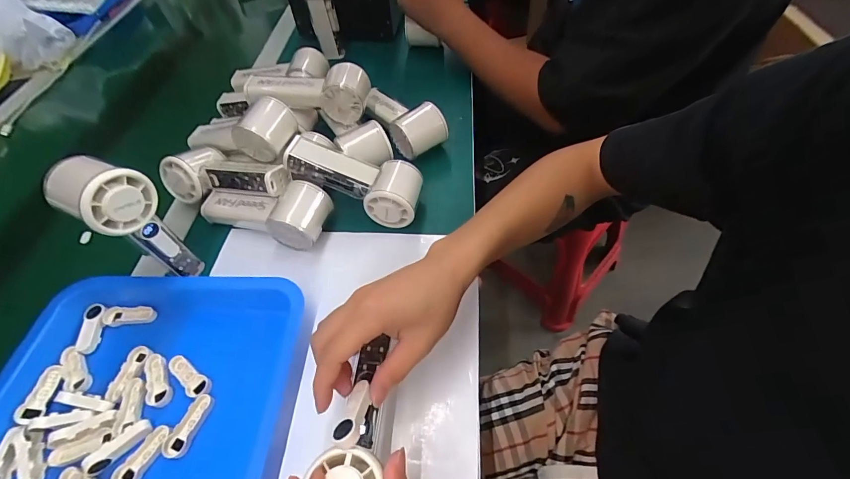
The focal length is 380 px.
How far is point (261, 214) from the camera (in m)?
0.40
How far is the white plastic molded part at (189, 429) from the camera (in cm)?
32.0
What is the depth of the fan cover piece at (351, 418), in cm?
27.2
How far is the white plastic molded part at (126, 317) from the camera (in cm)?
39.0
